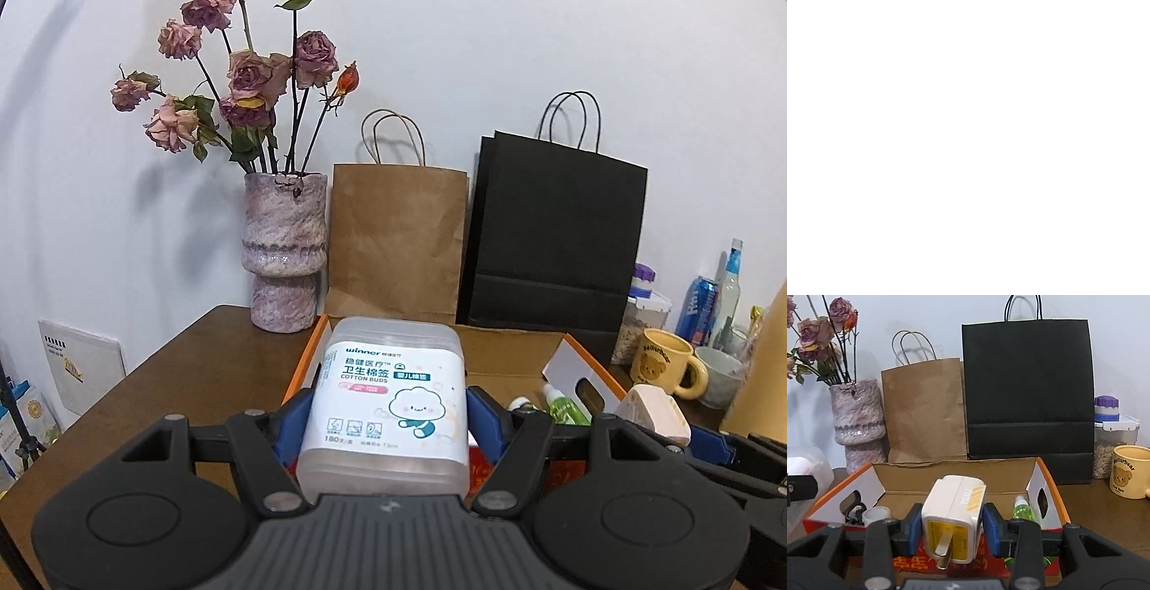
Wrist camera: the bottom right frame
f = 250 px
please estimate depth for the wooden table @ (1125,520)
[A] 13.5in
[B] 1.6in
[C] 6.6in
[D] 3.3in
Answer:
A
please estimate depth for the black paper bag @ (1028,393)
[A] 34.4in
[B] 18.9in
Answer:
B
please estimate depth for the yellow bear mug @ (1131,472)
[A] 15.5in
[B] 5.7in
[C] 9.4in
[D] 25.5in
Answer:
A
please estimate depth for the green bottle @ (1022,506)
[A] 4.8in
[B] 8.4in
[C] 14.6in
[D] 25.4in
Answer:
C
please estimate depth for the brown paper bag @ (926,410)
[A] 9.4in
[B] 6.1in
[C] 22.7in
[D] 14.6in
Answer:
C
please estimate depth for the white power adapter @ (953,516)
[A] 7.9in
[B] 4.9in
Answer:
B
